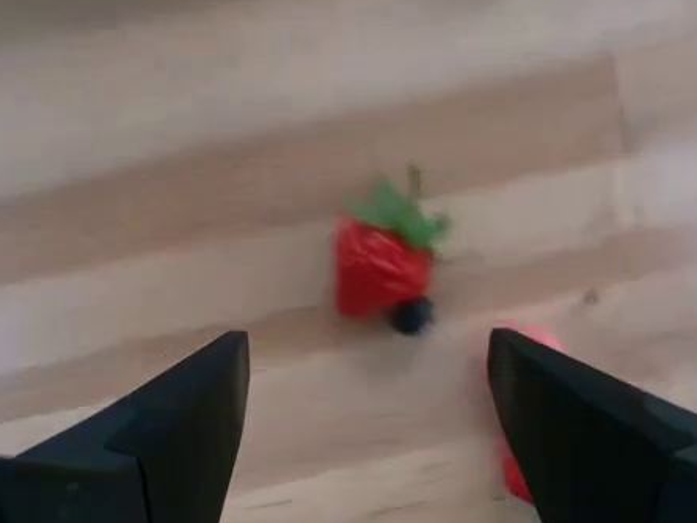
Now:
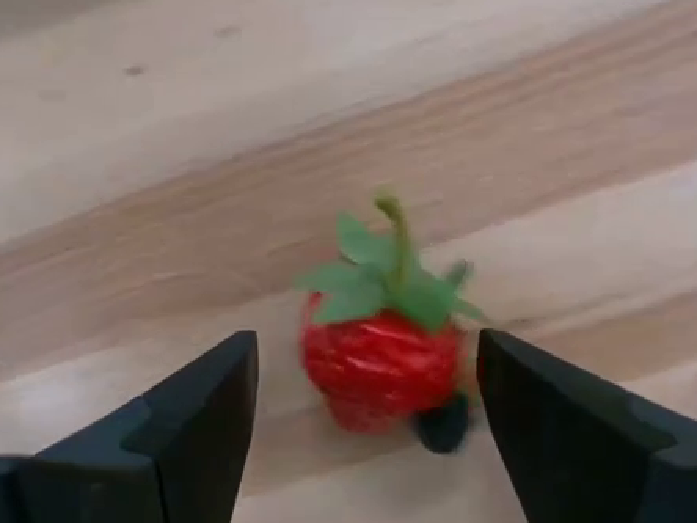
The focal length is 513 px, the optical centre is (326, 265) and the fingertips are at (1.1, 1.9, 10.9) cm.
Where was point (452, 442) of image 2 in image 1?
[415, 325]
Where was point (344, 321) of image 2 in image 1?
[370, 230]
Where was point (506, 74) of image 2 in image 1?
[466, 95]
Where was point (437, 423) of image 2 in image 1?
[408, 311]
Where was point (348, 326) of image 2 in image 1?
[372, 235]
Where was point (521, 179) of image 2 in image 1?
[470, 166]
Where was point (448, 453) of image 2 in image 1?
[411, 334]
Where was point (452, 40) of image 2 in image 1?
[431, 69]
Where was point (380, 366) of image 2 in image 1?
[388, 264]
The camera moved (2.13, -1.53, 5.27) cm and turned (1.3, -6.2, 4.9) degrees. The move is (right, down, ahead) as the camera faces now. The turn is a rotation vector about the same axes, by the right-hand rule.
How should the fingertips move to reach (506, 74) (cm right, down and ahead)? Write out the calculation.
Same point in image 1: (466, 95)
Lens distortion: small
With the camera's turn undone = (466, 95) rotated by (-1.3, 6.2, -4.9) degrees = (511, 88)
Parallax in y = 88 - 74 = 14 px
Pixels from centre = 88 - 265 = -177 px
Depth = (focal length × move down - pixels from centre × move ahead) / parallax = (513 × (-1.53) - (-177) × 5.27) / 14 = (-784.89 - (-932.79)) / 14 = 147.9 / 14 = 10.6 cm
Right of the camera = (x - centre x) × depth / focal length = (506 - 326) × 10.6 / 513 = 3.7 cm
Down from the camera = (y - centre y) × depth / focal length = (74 - 265) × 10.6 / 513 = -3.9 cm
Offset = (right, down, depth) - fingertips = (3.7, -3.9, 10.6) - (1.1, 1.9, 10.9) = (2.6, -5.8, -0.3) cm
Would closing now pinch that exact spot? no
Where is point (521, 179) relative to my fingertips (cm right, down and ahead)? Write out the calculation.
Same point in image 1: (470, 166)
Lens distortion: small
With the camera's turn undone = (470, 166) rotated by (-1.3, 6.2, -4.9) degrees = (522, 160)
Parallax in y = 160 - 179 = -19 px
Pixels from centre = 160 - 265 = -105 px
Depth = (focal length × move down - pixels from centre × move ahead) / parallax = (513 × (-1.53) - (-105) × 5.27) / (-19) = (-784.89 - (-553.35)) / (-19) = -231.54 / (-19) = 12.2 cm
Right of the camera = (x - centre x) × depth / focal length = (521 - 326) × 12.2 / 513 = 4.6 cm
Down from the camera = (y - centre y) × depth / focal length = (179 - 265) × 12.2 / 513 = -2.0 cm
Offset = (right, down, depth) - fingertips = (4.6, -2.0, 12.2) - (1.1, 1.9, 10.9) = (3.5, -3.9, 1.3) cm
Would closing now pinch that exact spot? no
